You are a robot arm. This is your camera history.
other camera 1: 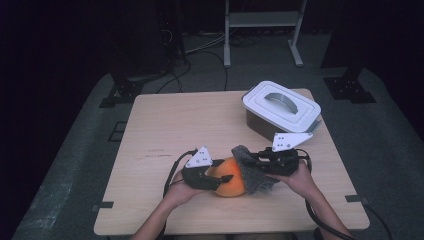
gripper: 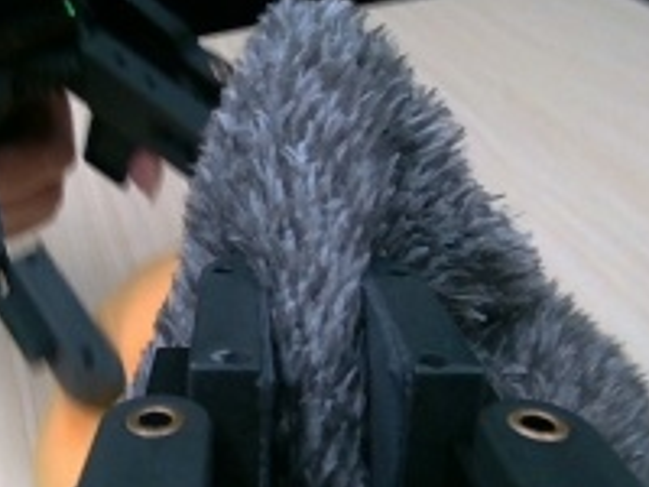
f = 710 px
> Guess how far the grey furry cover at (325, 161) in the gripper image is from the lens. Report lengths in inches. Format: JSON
{"estimate_in": 3.8}
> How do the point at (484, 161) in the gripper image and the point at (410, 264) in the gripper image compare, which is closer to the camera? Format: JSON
{"estimate": "point at (410, 264) in the gripper image"}
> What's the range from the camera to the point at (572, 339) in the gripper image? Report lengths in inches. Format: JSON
{"estimate_in": 4.3}
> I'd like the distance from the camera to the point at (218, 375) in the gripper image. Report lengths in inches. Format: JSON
{"estimate_in": 2.8}
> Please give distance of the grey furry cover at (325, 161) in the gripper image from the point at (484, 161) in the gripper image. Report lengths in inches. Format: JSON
{"estimate_in": 13.5}
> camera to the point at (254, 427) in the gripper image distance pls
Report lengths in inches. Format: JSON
{"estimate_in": 2.8}
